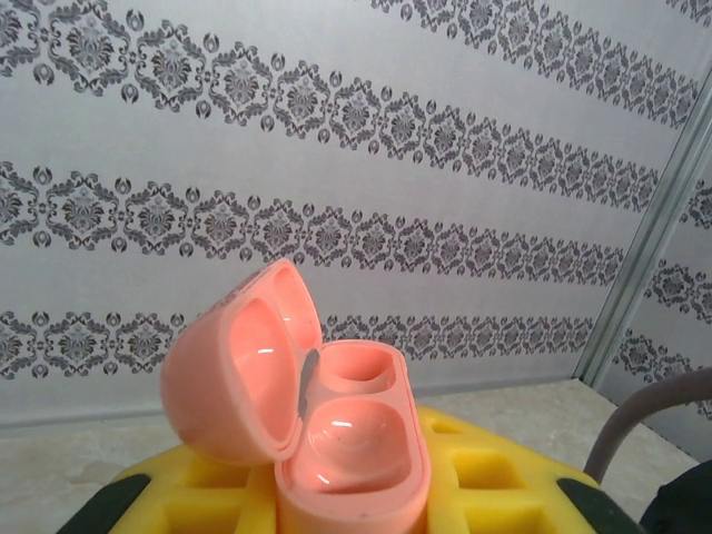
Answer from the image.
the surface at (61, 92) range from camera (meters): 0.34
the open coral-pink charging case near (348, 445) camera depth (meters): 0.07
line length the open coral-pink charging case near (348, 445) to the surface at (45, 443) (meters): 0.44
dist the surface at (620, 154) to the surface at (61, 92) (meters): 0.71
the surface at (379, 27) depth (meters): 0.43
